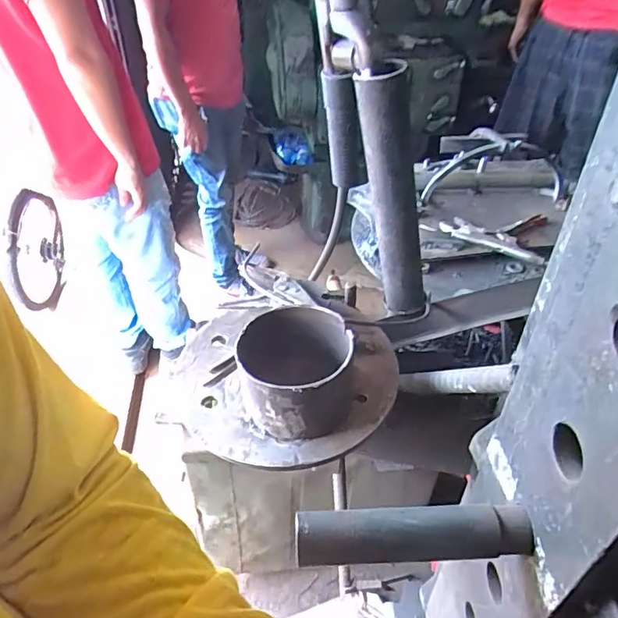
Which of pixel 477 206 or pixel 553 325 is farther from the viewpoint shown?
pixel 477 206

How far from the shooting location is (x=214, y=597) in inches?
11.18

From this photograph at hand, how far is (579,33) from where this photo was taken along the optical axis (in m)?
1.330

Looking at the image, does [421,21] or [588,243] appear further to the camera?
[421,21]

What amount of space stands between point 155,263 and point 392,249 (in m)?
0.961

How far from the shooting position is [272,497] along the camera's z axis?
0.978 metres

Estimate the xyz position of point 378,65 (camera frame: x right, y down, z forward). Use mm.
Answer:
(63, -220, 458)

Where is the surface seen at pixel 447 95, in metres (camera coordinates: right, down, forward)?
(0.499, -0.769, 1.821)

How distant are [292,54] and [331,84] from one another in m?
1.361

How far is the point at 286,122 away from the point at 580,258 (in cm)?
202.0

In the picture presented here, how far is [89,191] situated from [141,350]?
647 mm

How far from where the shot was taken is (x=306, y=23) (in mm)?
1598

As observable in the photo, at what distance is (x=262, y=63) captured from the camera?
1.937 metres

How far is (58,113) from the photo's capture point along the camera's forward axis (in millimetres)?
1023

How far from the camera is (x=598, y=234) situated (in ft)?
0.813

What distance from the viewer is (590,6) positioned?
128.0 cm

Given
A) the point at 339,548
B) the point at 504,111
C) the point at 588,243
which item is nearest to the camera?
the point at 588,243

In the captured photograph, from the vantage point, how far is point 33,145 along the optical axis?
3.565ft

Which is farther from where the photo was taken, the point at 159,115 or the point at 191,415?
the point at 159,115

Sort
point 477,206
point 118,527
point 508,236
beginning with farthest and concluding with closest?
point 477,206 > point 508,236 > point 118,527

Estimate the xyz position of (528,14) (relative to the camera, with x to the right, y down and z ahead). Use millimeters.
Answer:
(637, -855, 1466)

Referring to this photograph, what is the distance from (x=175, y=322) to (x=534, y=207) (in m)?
1.067

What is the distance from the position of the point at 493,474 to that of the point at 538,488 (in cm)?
7.9
